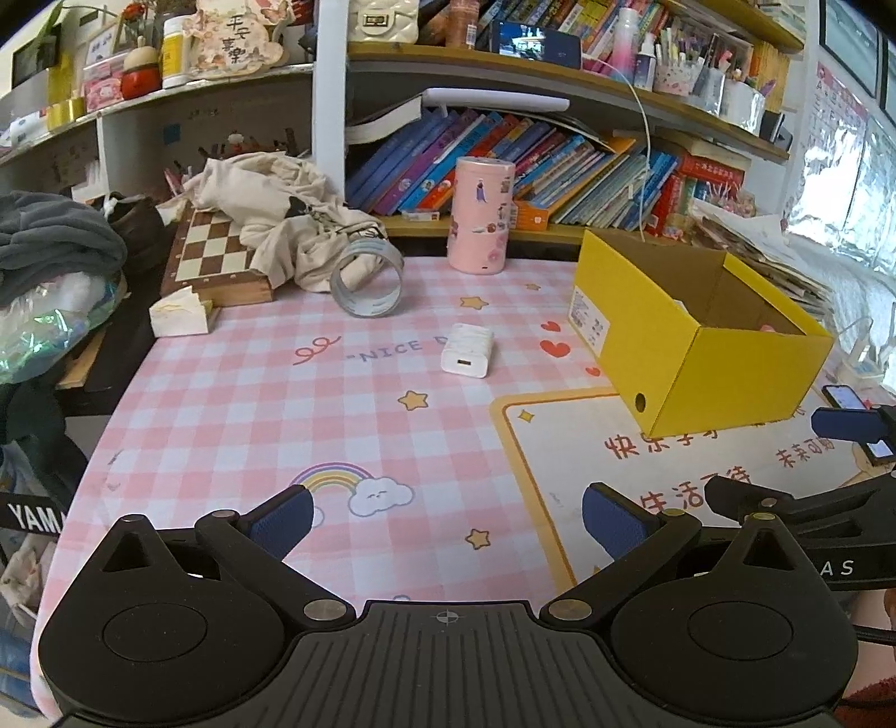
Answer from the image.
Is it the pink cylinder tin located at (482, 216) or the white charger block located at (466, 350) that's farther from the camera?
The pink cylinder tin is further away.
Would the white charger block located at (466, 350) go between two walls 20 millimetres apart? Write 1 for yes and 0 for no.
0
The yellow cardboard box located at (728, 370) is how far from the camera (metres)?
0.310 metres, roughly.
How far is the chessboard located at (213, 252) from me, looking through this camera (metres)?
0.460 metres.
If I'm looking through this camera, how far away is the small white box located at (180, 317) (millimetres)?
413 millimetres or so.
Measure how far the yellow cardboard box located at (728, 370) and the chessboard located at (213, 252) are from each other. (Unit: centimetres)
Around 59.3 centimetres, point to point.
